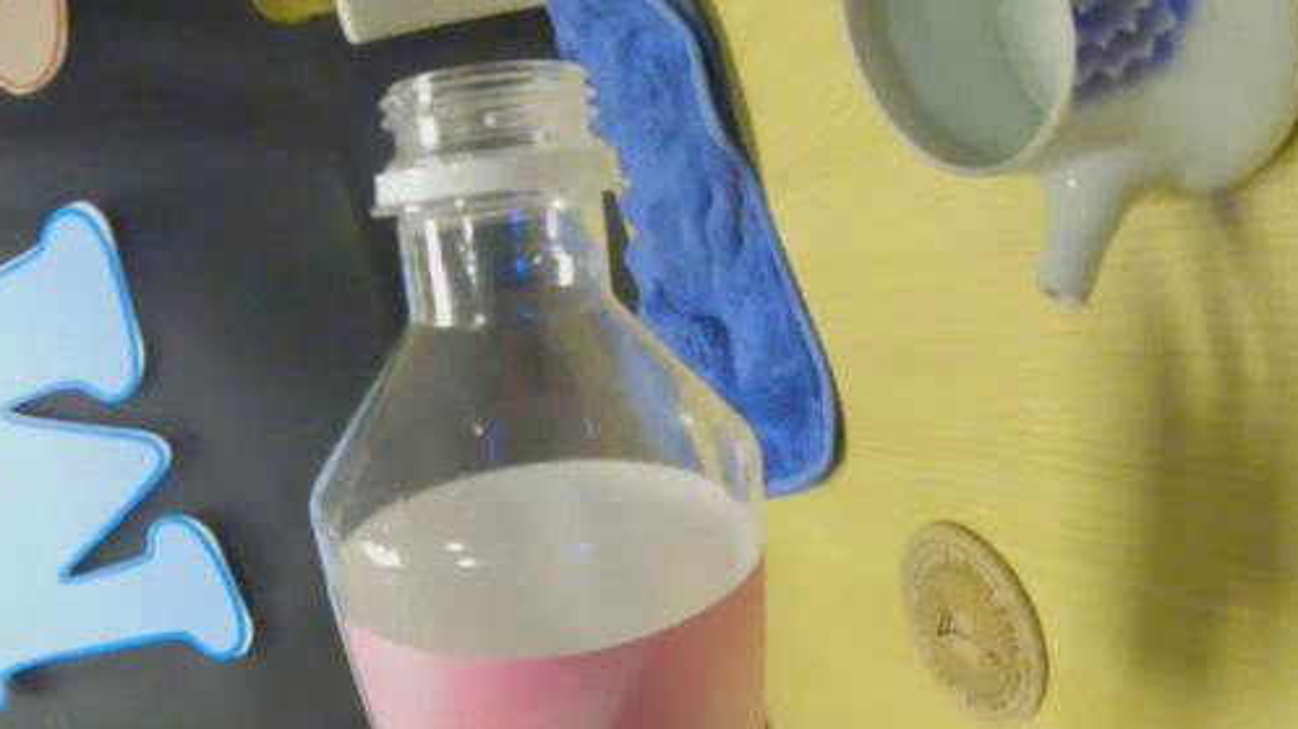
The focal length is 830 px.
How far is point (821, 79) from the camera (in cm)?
28.8
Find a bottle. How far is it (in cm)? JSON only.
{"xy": [541, 492], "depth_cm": 9.5}
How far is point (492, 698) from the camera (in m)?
0.094
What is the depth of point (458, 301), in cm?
10.2
